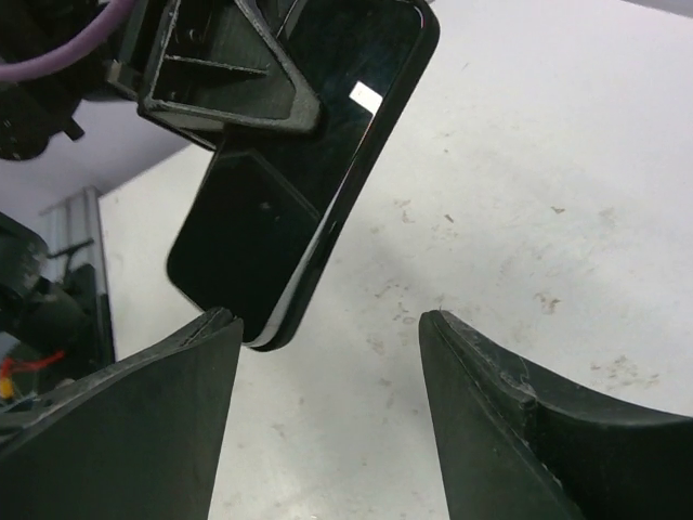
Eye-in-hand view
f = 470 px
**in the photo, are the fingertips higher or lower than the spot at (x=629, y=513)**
higher

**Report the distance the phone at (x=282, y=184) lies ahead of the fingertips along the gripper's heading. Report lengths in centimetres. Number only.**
6.2

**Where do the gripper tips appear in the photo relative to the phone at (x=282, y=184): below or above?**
below

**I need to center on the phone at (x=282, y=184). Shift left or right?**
left

